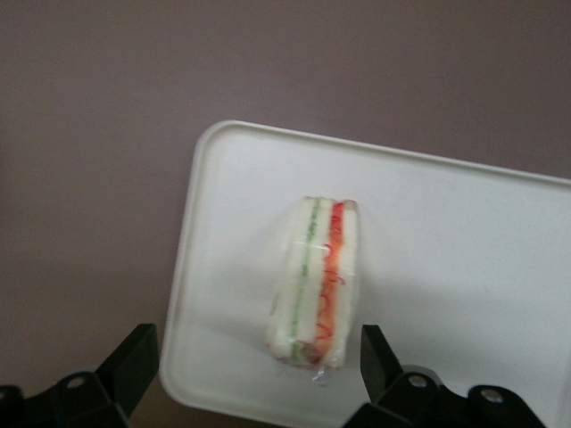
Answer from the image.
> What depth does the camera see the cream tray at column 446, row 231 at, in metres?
0.309 metres
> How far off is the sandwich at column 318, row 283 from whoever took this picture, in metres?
0.249 metres
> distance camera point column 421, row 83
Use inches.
12.1 inches
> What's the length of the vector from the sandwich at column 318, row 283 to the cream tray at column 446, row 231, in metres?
0.139 metres
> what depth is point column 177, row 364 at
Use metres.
0.326 metres
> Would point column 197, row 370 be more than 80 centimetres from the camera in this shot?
no
